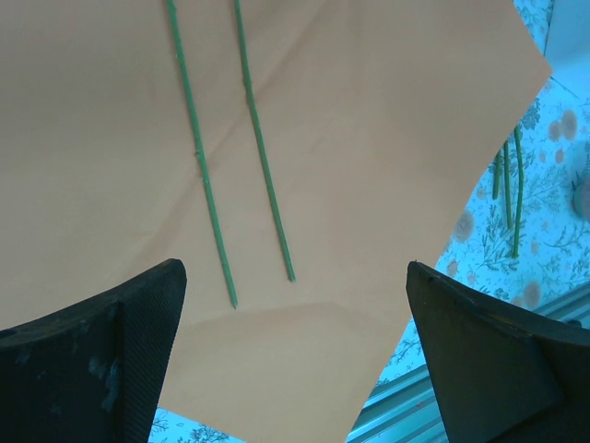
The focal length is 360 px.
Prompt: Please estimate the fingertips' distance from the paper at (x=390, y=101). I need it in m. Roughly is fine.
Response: 0.30

